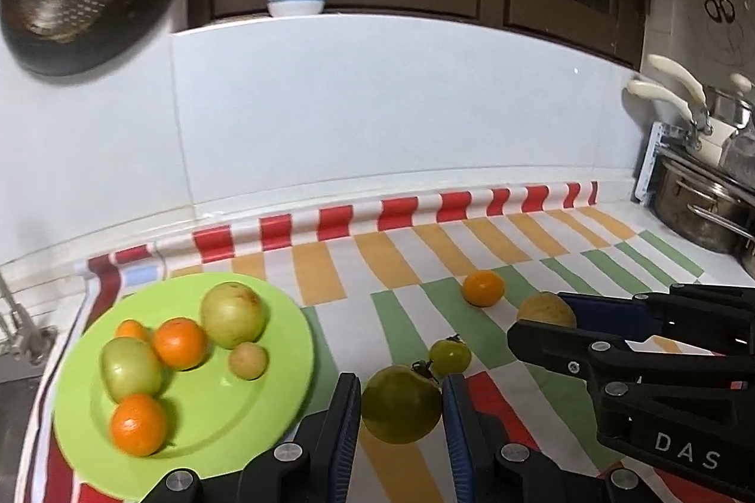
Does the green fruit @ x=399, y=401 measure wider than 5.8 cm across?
no
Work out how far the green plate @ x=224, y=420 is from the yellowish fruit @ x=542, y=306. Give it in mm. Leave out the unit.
203
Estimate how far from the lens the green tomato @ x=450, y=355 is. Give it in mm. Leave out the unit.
245
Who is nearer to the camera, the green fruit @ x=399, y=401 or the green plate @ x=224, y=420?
green fruit
